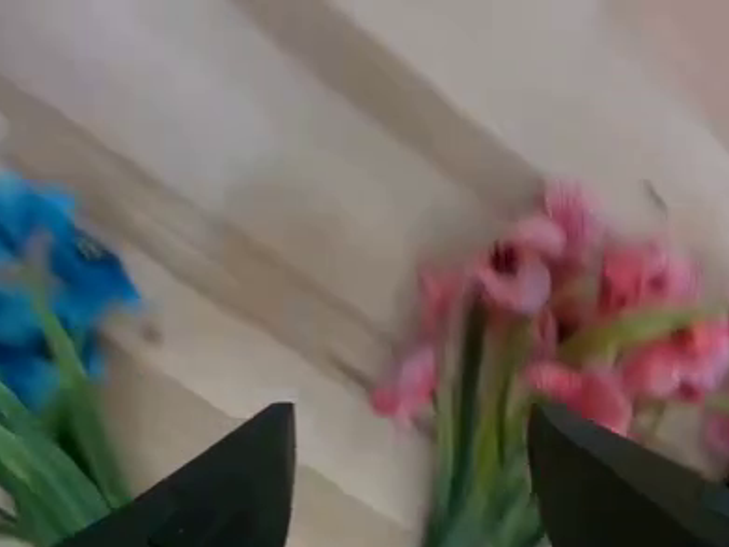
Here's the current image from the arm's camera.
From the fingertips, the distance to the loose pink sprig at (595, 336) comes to 3 inches.
